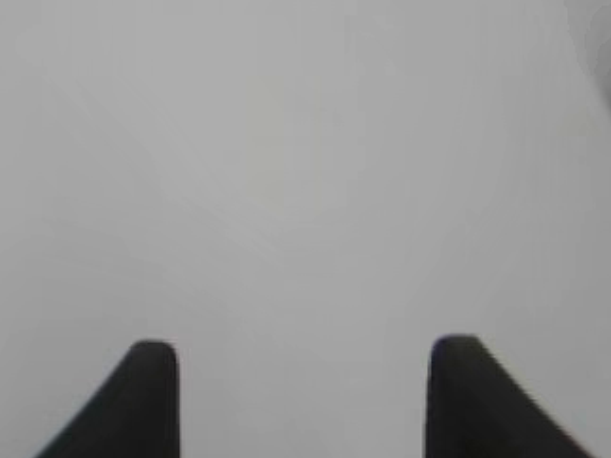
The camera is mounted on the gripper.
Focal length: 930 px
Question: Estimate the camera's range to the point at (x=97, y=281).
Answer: approx. 39.1 centimeters

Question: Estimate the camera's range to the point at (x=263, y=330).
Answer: approx. 37.6 centimeters

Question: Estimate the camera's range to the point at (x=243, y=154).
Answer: approx. 43.2 centimeters

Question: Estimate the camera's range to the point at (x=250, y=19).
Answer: approx. 49.1 centimeters

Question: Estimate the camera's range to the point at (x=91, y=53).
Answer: approx. 47.5 centimeters

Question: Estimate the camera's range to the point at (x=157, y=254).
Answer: approx. 39.9 centimeters

